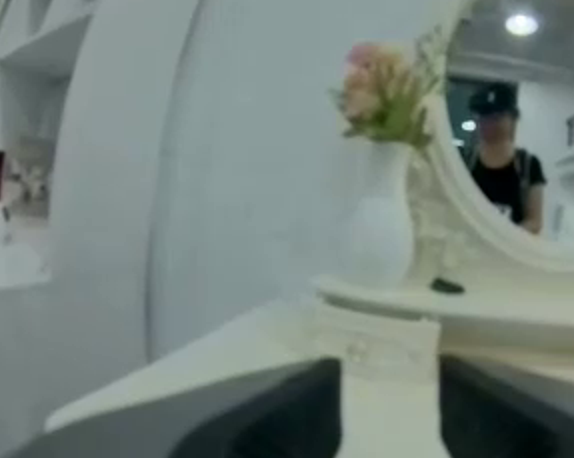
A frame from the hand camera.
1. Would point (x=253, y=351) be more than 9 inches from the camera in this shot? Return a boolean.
True
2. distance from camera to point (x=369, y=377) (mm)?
326 millimetres.
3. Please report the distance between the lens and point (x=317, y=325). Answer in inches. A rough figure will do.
14 inches.
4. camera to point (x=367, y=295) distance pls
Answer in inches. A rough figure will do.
14 inches.
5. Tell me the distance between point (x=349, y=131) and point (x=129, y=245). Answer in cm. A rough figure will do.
57 centimetres.
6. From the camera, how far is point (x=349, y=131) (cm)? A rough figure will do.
38 centimetres.
